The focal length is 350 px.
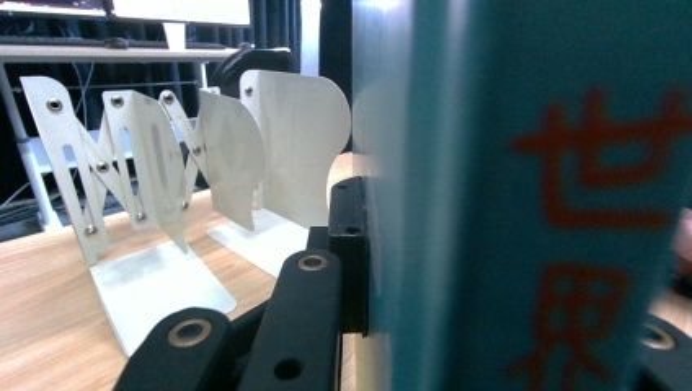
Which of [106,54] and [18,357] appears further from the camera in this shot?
[106,54]

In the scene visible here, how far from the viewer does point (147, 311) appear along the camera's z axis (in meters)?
0.28

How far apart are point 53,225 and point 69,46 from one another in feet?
2.53

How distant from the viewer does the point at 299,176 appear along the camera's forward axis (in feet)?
1.29

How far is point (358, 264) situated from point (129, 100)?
304 mm

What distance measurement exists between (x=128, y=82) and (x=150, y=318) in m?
1.76

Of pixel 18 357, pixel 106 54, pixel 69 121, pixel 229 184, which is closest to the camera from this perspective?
pixel 18 357

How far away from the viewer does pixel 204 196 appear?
18.97 inches

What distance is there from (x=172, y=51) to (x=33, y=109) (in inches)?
48.76

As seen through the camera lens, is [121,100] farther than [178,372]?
Yes

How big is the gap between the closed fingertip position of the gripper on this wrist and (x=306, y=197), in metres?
0.29

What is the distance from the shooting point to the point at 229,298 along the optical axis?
0.30m

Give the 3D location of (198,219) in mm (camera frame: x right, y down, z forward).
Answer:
(-174, 28, 420)

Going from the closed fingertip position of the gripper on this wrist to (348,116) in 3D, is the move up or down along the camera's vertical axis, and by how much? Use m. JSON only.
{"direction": "up", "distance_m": 0.079}

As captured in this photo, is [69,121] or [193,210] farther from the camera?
[193,210]

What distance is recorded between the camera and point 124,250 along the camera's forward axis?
1.159 ft

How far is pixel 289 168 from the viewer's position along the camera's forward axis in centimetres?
39.8

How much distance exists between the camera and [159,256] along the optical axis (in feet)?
1.13

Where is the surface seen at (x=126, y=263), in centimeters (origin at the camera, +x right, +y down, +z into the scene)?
(-20.7, 6.5, 33.4)

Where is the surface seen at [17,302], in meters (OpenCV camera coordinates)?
(-0.262, 0.086, 0.281)

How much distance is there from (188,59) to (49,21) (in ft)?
1.78

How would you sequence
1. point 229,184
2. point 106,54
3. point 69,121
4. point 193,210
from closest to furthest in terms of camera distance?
point 69,121, point 229,184, point 193,210, point 106,54

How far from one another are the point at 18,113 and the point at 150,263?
1487 mm

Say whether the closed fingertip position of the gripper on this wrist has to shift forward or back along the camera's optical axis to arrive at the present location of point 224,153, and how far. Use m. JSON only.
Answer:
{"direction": "forward", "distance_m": 0.239}

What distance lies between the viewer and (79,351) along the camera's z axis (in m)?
0.24

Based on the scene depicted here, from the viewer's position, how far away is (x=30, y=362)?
0.23 m

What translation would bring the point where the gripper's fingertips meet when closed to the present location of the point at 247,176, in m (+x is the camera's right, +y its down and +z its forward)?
(-0.103, -0.024, 0.225)
